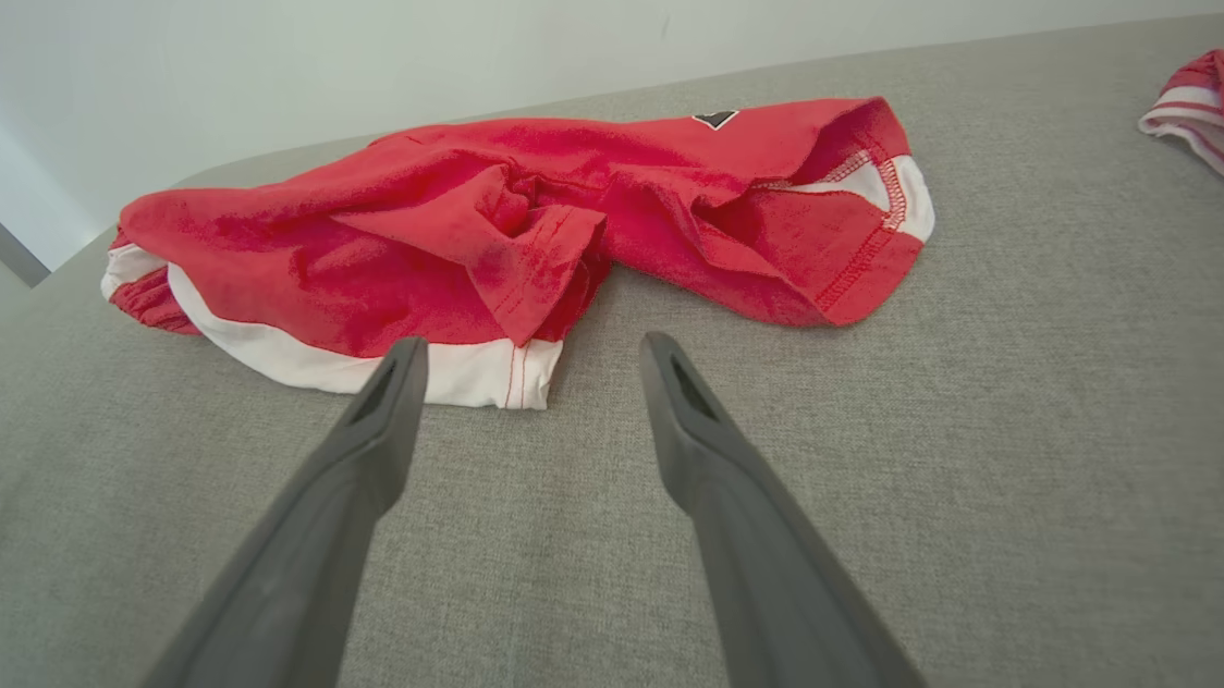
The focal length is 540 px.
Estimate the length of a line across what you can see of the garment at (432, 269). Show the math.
Actual size ≈ 38.6 cm
Edge pixels: (102, 290), (926, 238)
Size in pixels = √((926 − 102)² + (290 − 238)²) = 826 px
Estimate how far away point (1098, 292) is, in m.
0.170
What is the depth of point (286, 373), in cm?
24.0
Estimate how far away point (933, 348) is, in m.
0.173
